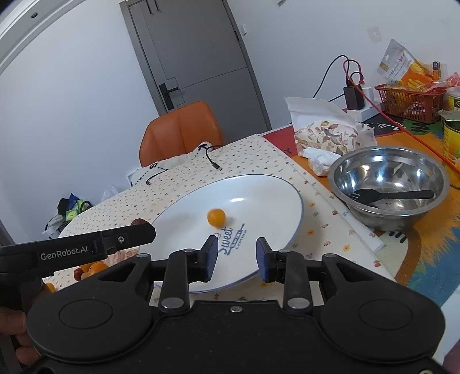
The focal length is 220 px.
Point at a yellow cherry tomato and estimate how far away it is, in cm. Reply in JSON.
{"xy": [216, 216], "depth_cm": 28.5}
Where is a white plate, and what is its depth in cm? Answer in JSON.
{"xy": [259, 204], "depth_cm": 29.3}
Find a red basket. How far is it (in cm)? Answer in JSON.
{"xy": [396, 105], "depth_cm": 44.2}
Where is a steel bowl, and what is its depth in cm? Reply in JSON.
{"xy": [384, 169], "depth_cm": 23.2}
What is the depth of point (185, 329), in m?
0.046
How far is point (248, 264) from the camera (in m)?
0.219
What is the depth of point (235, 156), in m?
0.543
